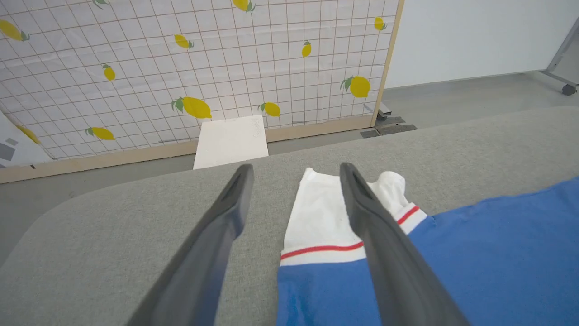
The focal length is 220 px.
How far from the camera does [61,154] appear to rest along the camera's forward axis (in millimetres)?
779

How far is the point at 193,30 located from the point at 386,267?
714 mm

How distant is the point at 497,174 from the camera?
0.282 metres

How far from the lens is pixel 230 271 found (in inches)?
8.38

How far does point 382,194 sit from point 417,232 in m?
0.050

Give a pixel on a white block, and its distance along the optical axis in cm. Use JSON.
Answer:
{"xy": [230, 140], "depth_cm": 72.2}

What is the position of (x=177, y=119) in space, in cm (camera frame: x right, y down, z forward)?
(-39.0, -12.5, 77.3)

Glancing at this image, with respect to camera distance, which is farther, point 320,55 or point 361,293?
point 320,55

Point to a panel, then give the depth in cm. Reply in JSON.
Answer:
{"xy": [180, 68], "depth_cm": 66.0}

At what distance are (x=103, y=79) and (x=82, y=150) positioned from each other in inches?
13.06

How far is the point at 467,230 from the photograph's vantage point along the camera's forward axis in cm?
22.4

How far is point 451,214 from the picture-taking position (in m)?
0.240

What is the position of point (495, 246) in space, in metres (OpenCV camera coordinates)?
(0.207, 0.093, 0.210)

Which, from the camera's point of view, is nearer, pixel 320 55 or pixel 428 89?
pixel 320 55

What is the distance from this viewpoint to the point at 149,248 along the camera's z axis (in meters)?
0.237

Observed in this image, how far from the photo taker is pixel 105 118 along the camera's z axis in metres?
0.719

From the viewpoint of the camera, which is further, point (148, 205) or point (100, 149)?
point (100, 149)

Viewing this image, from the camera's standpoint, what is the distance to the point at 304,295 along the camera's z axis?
0.190 meters

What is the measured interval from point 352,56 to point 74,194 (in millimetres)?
1117
